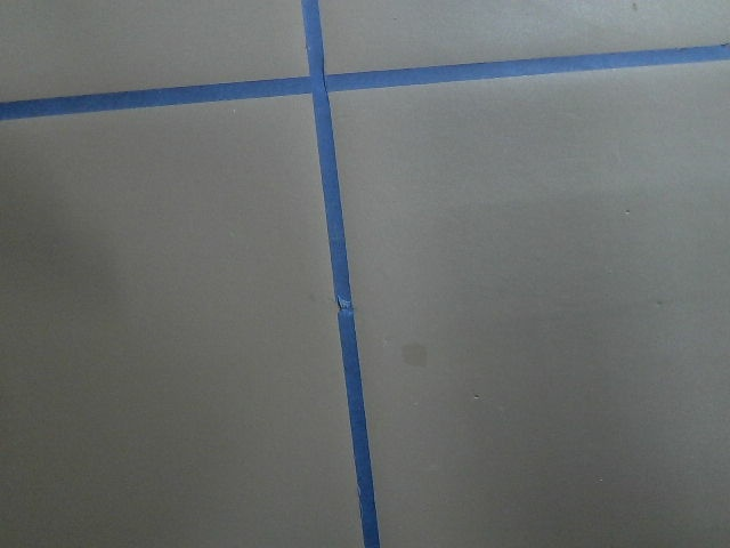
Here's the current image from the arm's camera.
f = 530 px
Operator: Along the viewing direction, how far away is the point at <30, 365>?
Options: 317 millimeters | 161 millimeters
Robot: 317 millimeters
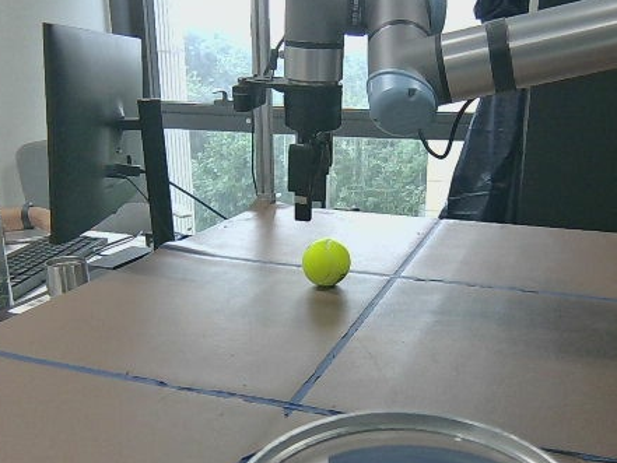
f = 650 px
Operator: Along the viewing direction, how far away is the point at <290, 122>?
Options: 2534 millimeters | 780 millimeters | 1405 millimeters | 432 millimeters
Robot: 780 millimeters
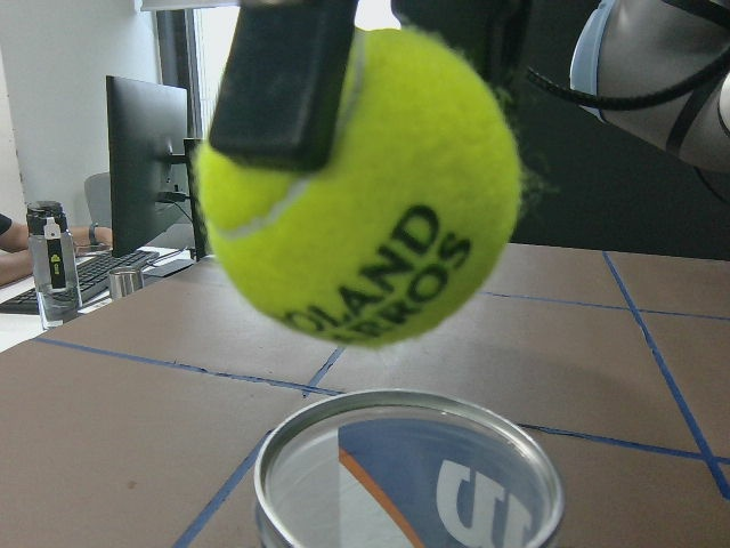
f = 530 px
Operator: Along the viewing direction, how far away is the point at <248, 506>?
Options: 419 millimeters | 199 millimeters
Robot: 419 millimeters
